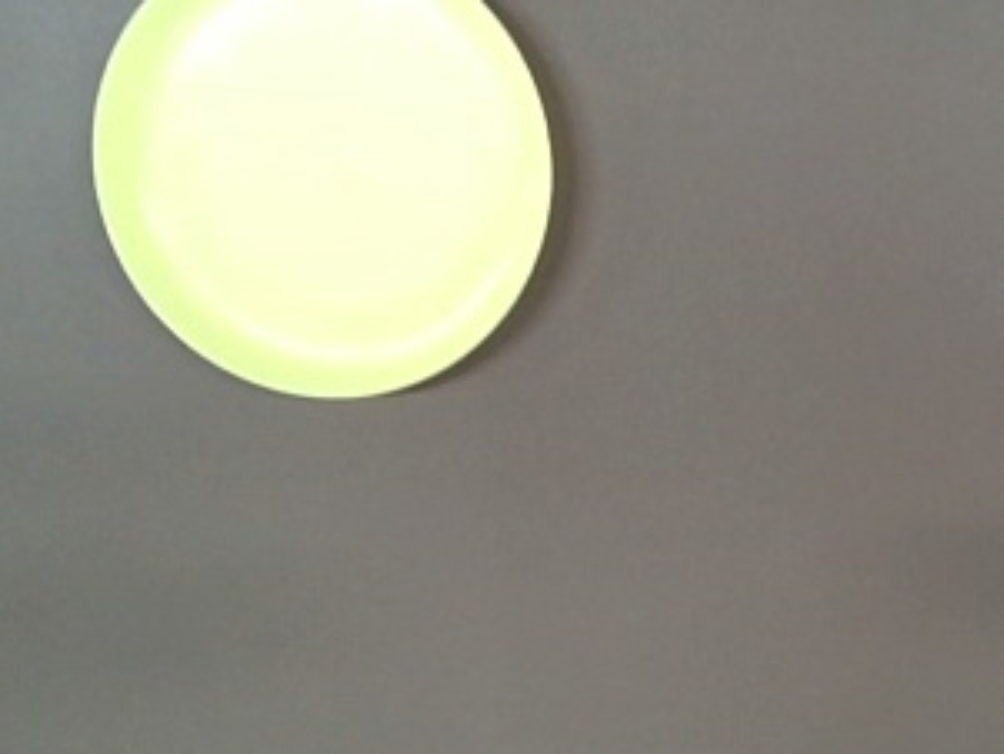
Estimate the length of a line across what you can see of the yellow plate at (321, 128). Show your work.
Real size: about 18.5 cm
Edges: (95, 161), (552, 161)
Apparent size = 552 - 95 = 457 px
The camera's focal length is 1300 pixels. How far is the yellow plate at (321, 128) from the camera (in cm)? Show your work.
Distance from the camera = focal length * real size / apparent size = 1300 * 18.5 / 457 = 52.6 cm
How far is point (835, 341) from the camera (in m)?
0.530
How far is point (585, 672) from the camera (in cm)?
56.4
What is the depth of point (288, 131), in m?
0.521
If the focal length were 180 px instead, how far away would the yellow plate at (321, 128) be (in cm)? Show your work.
Distance from the camera = focal length * real size / apparent size = 180 * 18.5 / 457 = 7.3 cm
